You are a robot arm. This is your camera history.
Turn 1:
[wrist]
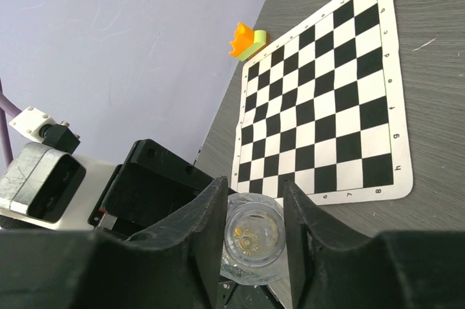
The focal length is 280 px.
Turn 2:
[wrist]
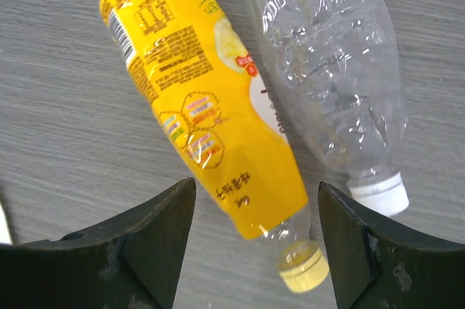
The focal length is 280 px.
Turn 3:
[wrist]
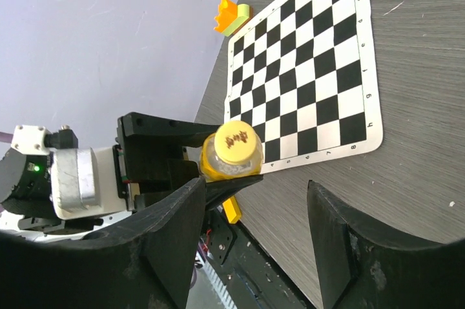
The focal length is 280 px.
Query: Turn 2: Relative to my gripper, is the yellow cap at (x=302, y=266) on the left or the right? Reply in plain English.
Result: Right.
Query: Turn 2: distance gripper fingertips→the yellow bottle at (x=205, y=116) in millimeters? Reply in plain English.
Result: 49 millimetres in a straight line.
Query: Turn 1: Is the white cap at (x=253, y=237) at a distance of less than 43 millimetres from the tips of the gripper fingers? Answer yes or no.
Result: Yes.
